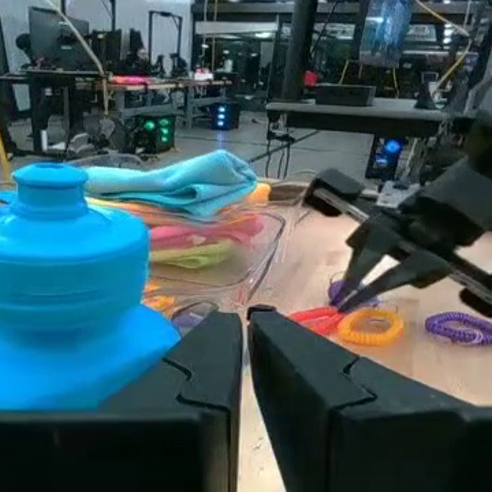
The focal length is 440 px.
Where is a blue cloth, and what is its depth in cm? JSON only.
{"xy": [182, 186], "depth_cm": 40.5}
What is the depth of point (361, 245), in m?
0.338
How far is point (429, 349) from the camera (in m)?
0.319
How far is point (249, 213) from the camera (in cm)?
44.4
